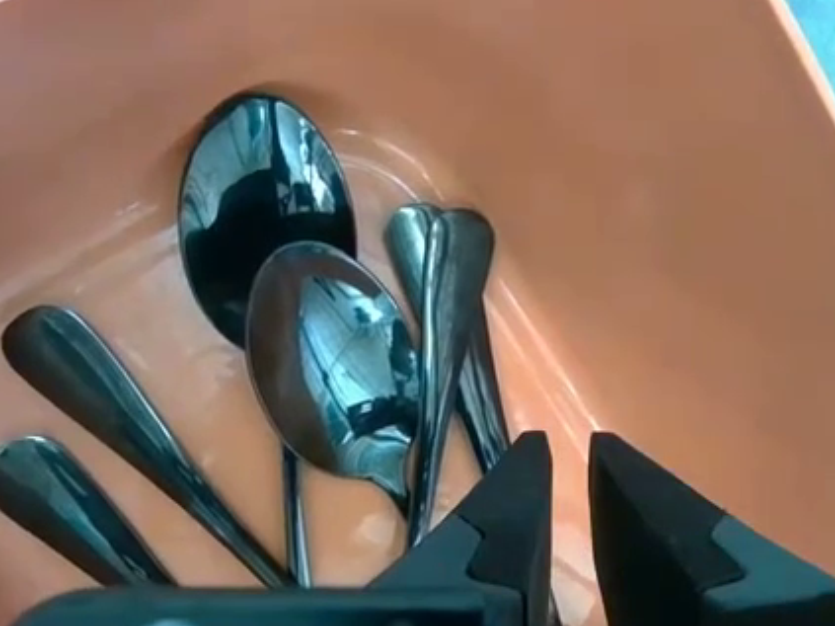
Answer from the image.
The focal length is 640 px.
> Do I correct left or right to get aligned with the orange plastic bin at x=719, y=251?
Right, that's it.
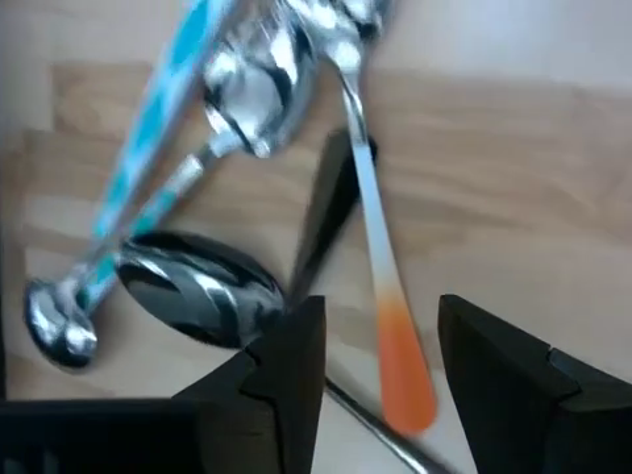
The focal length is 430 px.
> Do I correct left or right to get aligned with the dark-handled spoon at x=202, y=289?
Left, that's it.
